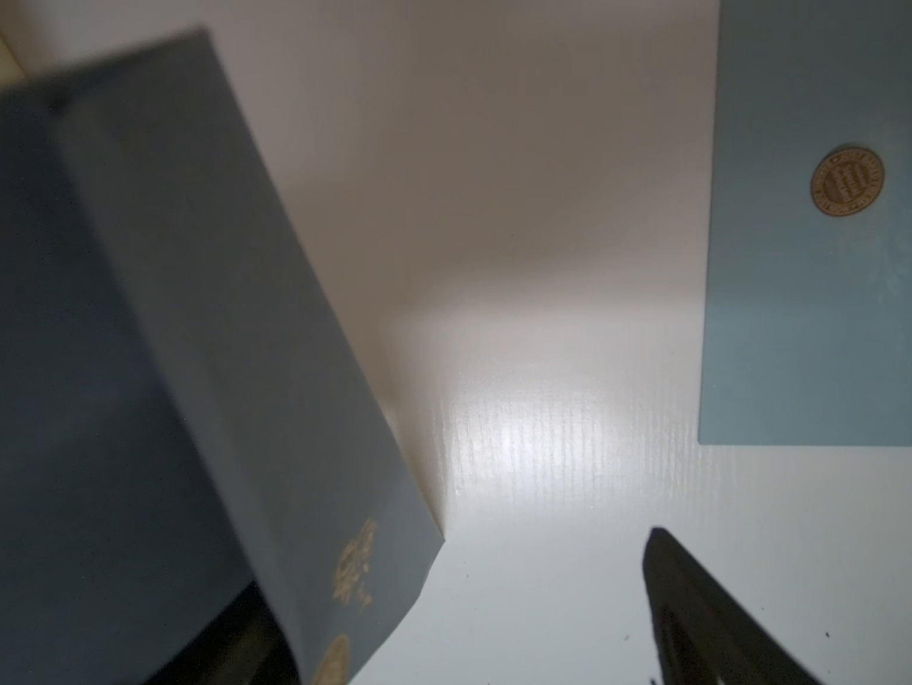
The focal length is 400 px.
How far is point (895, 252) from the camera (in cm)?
17.6
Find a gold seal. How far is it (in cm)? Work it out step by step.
Location: (849, 175)
Opposite edges: (837, 150), (857, 212)
Apparent size = √((857 - 837)² + (212 - 150)²) = 65 px
True size ≈ 2.7 cm
Depth = focal length · true size / apparent size = 400 · 2.7 / 65 = 16.6 cm
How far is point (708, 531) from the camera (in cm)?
20.4
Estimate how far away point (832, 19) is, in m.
0.165
